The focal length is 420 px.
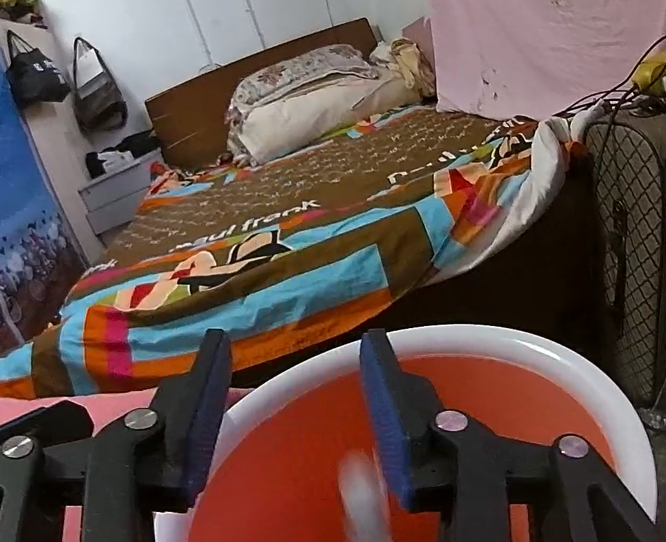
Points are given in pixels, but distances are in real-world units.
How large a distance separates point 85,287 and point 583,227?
108.7cm

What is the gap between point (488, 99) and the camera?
1.268 m

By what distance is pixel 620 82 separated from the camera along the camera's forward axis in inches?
28.79

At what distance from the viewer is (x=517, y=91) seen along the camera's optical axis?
1.133 m

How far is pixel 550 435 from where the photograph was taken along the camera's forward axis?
9.15 inches

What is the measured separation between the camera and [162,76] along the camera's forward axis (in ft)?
7.290

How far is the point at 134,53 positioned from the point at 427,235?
2.419m

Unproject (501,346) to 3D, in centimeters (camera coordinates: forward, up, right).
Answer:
(27.0, -5.3, 11.5)

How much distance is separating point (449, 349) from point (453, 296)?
11.72 inches

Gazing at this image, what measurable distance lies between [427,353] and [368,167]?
0.936m

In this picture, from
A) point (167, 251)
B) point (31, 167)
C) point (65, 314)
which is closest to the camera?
point (65, 314)

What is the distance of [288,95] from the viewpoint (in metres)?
1.851

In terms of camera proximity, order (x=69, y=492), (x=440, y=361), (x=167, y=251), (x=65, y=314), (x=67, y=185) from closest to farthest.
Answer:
(x=69, y=492) → (x=440, y=361) → (x=65, y=314) → (x=167, y=251) → (x=67, y=185)

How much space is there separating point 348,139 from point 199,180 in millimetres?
816

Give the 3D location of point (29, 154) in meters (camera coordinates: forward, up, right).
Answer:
(1.500, 0.511, -1.382)

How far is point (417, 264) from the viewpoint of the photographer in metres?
0.569

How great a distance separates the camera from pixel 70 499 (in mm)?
67

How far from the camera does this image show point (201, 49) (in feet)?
7.204

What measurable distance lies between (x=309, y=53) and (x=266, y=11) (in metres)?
0.579

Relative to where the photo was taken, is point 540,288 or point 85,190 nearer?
point 540,288

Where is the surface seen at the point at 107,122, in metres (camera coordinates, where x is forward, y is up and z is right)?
(2.213, 0.903, -1.385)

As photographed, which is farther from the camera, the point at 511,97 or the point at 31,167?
the point at 31,167
